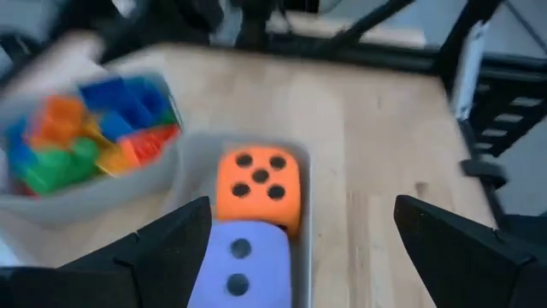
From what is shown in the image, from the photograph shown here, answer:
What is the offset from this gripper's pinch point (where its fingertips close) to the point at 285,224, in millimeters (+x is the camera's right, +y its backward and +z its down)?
(-1, -139, 42)

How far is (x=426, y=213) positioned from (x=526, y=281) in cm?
3.1

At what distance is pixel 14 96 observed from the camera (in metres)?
0.423

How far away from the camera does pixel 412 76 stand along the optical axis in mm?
522

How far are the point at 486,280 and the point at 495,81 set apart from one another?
59.7 centimetres

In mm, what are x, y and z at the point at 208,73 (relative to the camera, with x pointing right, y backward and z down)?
(-120, -489, -148)

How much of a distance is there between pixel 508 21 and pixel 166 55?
3350 mm

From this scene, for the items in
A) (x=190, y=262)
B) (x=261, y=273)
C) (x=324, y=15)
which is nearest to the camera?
(x=190, y=262)

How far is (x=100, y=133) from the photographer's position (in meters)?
0.297

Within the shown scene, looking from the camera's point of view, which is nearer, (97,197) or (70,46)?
(97,197)

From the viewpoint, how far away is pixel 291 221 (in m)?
0.248

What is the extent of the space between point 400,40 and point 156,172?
0.540 meters

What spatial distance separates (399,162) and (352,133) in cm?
7.9

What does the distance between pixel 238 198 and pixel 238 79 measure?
0.294 meters

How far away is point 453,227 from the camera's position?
0.248 feet

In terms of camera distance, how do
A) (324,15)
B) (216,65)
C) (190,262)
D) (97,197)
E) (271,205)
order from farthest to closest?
(324,15) > (216,65) > (97,197) > (271,205) > (190,262)

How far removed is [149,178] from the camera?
30.3 centimetres

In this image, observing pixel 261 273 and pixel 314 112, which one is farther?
pixel 314 112

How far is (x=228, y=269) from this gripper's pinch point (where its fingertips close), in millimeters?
129

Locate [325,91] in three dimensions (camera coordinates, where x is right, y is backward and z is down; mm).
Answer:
(85, -479, -114)

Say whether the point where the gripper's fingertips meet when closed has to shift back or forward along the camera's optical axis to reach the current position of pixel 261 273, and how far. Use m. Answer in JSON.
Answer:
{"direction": "forward", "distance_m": 0.100}

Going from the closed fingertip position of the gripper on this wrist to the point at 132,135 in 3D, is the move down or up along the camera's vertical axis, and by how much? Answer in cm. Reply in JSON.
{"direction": "up", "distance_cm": 4.1}

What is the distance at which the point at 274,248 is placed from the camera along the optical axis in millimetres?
222

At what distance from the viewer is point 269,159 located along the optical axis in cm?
27.3

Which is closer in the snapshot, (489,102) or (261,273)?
(261,273)

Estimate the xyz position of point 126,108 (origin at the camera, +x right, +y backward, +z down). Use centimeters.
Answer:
(-17.0, -31.2, -5.5)

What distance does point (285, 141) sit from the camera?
292 millimetres
